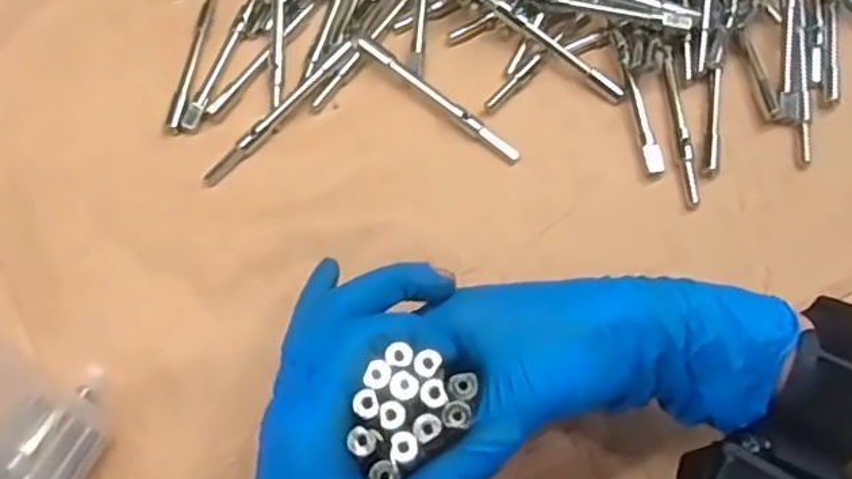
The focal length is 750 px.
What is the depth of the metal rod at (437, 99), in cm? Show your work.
Opposite edges: (355, 38), (518, 160)
True size: about 11.4 cm
Size in the image = sqrt((518 - 355)^2 + (160 - 38)^2) = 204 px
Depth = focal length * true size / size in the image = 750 * 11.4 / 204 = 41.9 cm
